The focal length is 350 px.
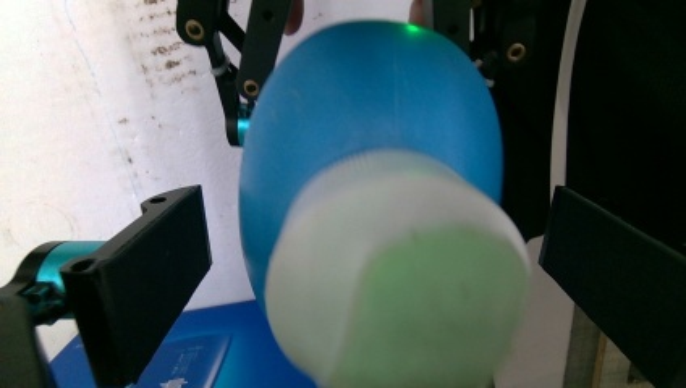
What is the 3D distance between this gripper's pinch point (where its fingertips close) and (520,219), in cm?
36.4

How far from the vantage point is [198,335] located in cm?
29.2

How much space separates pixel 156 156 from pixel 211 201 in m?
0.057

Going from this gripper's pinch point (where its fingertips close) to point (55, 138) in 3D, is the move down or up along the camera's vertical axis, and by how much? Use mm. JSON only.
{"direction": "up", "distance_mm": 52}

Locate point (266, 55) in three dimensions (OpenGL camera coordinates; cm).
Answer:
(-3.1, 5.6, -14.1)

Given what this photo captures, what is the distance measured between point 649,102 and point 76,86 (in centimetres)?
48.7

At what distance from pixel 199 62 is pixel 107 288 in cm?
24.9

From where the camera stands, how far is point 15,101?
0.265 meters

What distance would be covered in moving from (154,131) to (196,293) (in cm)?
15.0

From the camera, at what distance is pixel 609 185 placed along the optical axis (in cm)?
35.8

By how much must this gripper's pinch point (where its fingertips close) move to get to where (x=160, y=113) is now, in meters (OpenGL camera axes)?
(-0.155, 0.071, -0.164)

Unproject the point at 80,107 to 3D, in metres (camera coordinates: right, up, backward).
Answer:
(-0.205, 0.067, -0.271)

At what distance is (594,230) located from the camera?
0.264ft

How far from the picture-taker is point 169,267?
80mm

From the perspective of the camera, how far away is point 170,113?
0.914 ft

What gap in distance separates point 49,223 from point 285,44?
0.250 meters

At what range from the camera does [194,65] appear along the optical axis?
27.0 centimetres

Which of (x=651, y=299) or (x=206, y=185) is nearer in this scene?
(x=651, y=299)

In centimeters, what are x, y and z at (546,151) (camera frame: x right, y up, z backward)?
(21.9, 4.7, -37.8)

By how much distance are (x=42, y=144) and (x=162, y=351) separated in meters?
0.190

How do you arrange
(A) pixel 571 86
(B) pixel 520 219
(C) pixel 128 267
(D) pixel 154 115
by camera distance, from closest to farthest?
(C) pixel 128 267
(D) pixel 154 115
(A) pixel 571 86
(B) pixel 520 219

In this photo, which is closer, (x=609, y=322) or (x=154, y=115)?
(x=609, y=322)

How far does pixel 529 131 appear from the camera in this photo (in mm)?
370

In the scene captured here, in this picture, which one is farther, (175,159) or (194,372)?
(175,159)

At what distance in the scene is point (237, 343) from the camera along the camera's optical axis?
0.275 meters

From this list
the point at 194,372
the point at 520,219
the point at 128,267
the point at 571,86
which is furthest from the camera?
the point at 520,219

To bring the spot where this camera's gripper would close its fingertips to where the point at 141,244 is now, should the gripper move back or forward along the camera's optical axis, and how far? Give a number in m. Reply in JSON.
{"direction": "back", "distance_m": 0.043}
